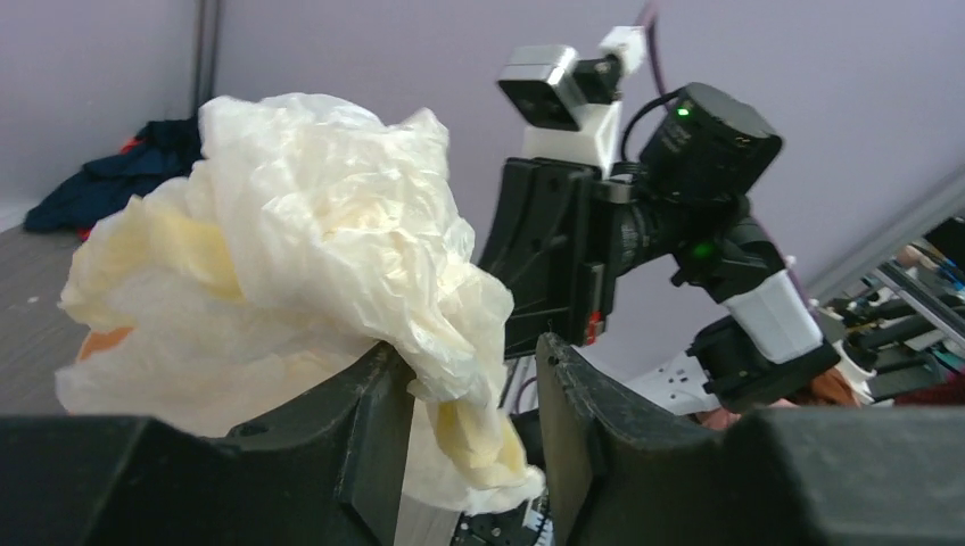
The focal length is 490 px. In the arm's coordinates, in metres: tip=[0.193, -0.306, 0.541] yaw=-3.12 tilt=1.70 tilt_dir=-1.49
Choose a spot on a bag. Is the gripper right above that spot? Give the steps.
Bag: at (296, 228)
Spot straight below the gripper: (473, 334)
Offset right in the image: about -0.056 m
Offset up in the image: about -0.004 m
Image right, in the arm's axes = (cos(yaw), sin(yaw)) = (cos(-3.12), sin(-3.12)) = (-1.000, -0.022)
Image up, in the arm's axes = (-sin(yaw), cos(yaw)) = (0.022, -1.000)
Move = offset right * image right + offset up * image up = -0.056 * (-1.000, -0.022) + (-0.004) * (0.022, -1.000) = (0.056, 0.005) m
Goal = tip + move = (0.193, -0.306) + (0.056, 0.005) = (0.249, -0.301) m
Length of the move = sqrt(0.056^2 + 0.005^2) = 0.056 m
Lined up (within 0.02 m)? 0.056 >= 0.02, so no
